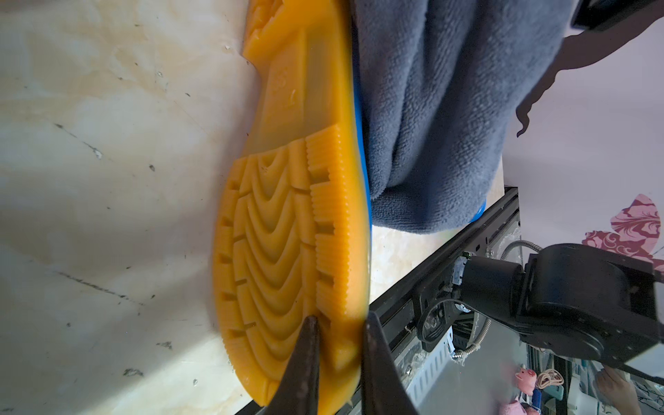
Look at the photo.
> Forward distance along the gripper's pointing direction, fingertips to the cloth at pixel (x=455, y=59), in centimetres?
2.4 cm
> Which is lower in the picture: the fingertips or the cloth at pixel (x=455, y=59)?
the fingertips
